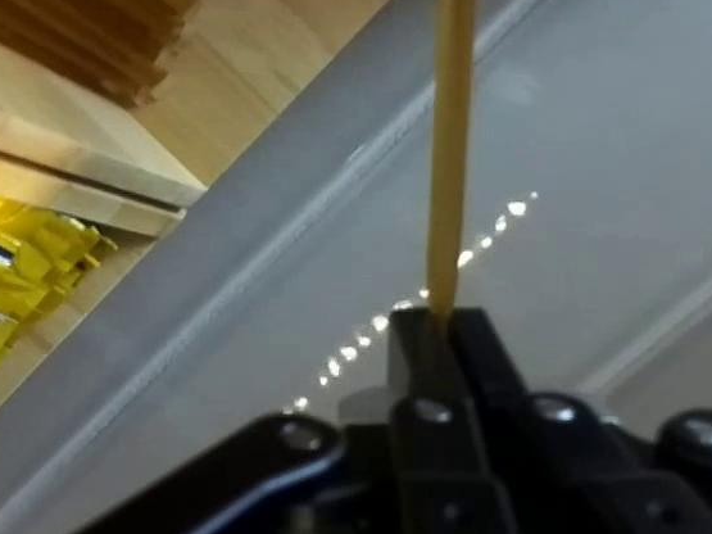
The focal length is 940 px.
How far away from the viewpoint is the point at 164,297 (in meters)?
0.30

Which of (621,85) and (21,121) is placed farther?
(621,85)

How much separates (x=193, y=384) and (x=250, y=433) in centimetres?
20.1

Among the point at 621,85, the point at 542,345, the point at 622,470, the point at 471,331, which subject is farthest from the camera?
the point at 542,345

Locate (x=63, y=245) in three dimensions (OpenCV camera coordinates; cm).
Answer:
(-6.8, -0.5, 21.3)

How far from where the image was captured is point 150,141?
244mm

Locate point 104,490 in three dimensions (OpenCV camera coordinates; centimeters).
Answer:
(-8.9, 7.9, 32.9)

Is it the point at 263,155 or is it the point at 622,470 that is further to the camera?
the point at 263,155

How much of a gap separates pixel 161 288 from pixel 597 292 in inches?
5.47

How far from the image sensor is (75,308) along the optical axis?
263 mm

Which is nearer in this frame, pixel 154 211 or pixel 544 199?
pixel 154 211

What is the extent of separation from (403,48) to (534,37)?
3.8 centimetres

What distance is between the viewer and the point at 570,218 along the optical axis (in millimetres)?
296

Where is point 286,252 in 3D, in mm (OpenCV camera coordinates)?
(-23, -5, 301)

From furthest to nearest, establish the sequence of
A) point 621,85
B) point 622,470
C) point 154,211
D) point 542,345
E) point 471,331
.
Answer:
point 542,345 → point 621,85 → point 154,211 → point 471,331 → point 622,470

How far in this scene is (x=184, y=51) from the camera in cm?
24.7

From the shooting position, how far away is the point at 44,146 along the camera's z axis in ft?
0.61

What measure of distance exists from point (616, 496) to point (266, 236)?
0.21 m

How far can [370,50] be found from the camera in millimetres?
281

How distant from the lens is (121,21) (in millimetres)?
219

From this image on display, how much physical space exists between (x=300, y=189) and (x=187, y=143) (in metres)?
0.05

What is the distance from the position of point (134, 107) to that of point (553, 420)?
6.31 inches

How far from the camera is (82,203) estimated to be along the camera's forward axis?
0.21 m
